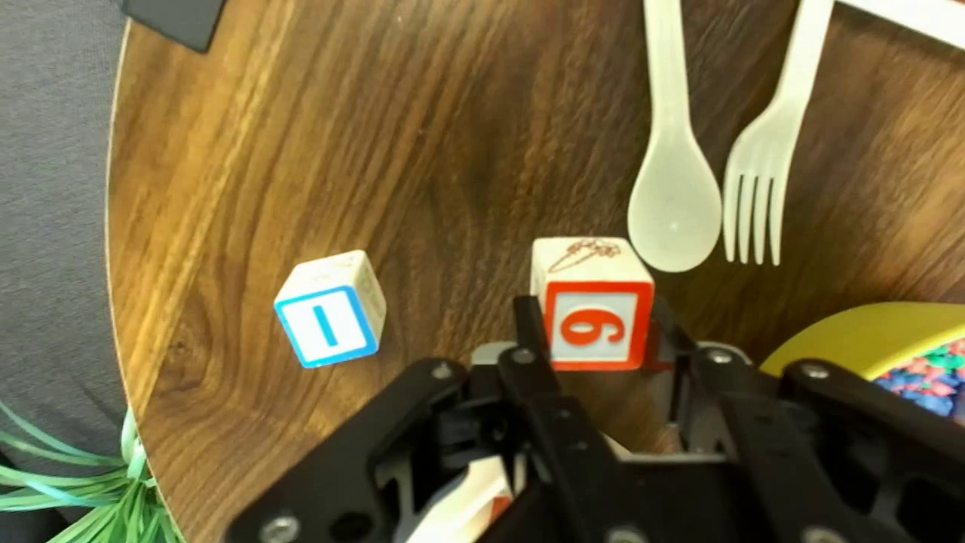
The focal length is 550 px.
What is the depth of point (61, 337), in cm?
89.4
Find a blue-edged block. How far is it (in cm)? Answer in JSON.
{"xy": [326, 328], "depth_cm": 19.6}
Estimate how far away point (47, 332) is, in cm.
88.9
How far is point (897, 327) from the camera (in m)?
0.193
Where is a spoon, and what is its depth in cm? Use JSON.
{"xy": [675, 203], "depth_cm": 21.2}
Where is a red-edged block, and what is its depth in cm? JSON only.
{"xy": [591, 302], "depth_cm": 15.3}
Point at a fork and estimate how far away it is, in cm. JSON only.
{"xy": [761, 166], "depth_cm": 21.3}
